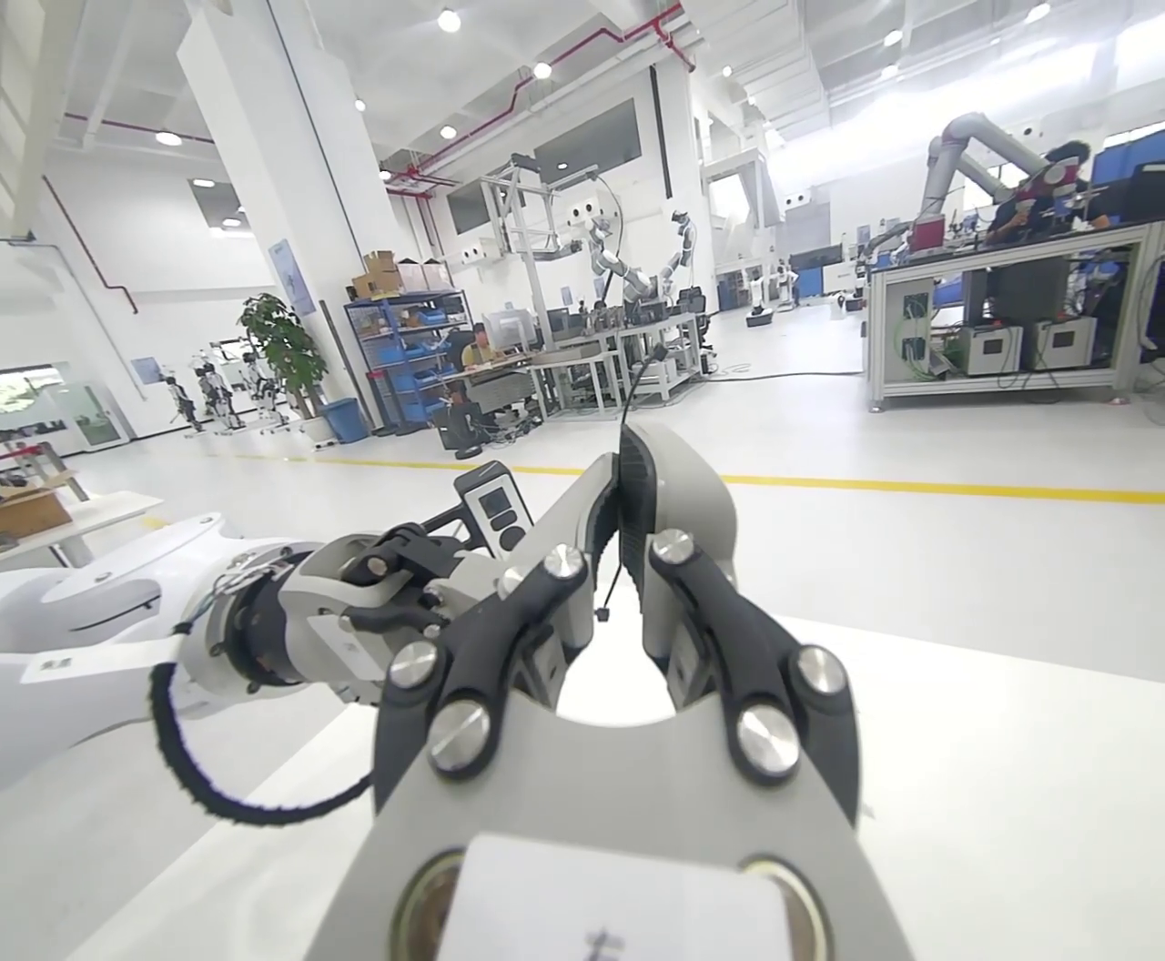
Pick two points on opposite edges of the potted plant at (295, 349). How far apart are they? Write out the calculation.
Real size ≈ 51.0 cm
Edges: (270, 367), (312, 339)
Size in the image = √((312 − 270)² + (367 − 339)²) = 50 px
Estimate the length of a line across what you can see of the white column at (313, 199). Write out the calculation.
Real size ≈ 127.1 cm
Edges: (251, 226), (378, 172)
Size in the image = √((378 − 251)² + (226 − 172)²) = 138 px
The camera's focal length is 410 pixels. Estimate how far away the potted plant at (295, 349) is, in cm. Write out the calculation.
Depth = focal length × real size / size in the image = 410 × 51.0 / 50 = 418.2 cm
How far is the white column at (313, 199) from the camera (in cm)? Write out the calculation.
Depth = focal length × real size / size in the image = 410 × 127.1 / 138 = 377.6 cm
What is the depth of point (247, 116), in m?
3.357
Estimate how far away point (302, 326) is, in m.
4.207
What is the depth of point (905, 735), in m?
0.344
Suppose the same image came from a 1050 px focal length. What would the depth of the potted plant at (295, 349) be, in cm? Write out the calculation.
Depth = focal length × real size / size in the image = 1050 × 51.0 / 50 = 1071.0 cm
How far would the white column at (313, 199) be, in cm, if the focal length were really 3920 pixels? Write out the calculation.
Depth = focal length × real size / size in the image = 3920 × 127.1 / 138 = 3610.4 cm
